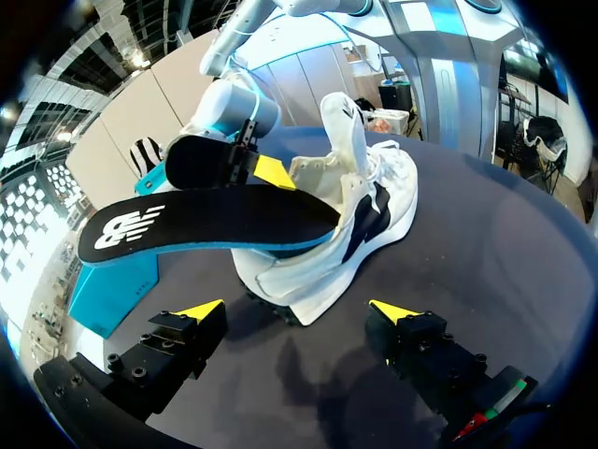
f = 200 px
measured depth of pixel <247, 233>: 4.3 inches
pixel <316, 271> depth value: 6.6 inches
depth of pixel <405, 182>: 8.2 inches
camera-to-pixel <156, 181> distance: 51.6 inches
pixel <228, 116> depth (from camera): 10.0 inches
nearer of pixel <227, 103> and pixel <384, 207>: pixel <384, 207>
